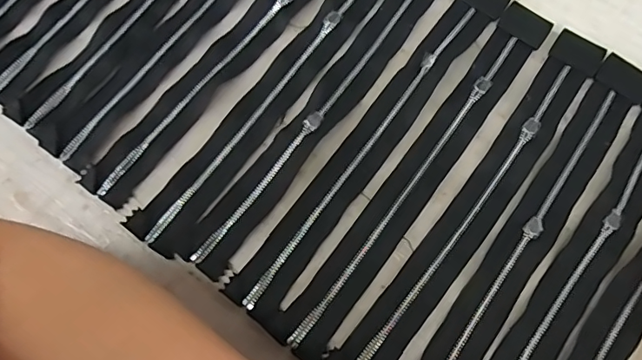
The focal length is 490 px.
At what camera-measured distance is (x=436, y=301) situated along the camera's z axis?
0.306 m

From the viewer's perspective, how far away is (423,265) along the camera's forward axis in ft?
1.026

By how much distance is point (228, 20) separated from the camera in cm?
36.8

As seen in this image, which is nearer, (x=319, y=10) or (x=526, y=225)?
(x=526, y=225)

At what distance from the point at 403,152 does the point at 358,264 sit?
0.082 m

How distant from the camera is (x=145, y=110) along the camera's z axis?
0.353m

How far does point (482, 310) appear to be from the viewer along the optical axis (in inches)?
11.87

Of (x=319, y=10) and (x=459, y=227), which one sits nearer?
(x=459, y=227)

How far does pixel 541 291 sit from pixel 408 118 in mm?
143

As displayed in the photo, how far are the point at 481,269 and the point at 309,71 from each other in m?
0.181

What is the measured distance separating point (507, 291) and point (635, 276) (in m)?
0.082

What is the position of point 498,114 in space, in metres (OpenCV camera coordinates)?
(0.125, -0.046, 0.332)

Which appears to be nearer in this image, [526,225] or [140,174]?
[526,225]

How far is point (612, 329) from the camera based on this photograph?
11.46 inches

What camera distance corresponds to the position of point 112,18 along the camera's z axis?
1.214ft

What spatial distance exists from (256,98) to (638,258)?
275mm

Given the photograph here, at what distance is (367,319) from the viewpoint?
30.4 cm

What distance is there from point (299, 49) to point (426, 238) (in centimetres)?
16.5

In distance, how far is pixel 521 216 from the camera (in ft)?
1.029

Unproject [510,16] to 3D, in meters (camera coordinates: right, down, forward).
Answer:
(0.143, -0.123, 0.352)

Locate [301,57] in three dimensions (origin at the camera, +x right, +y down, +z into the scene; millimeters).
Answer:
(-14, -90, 355)
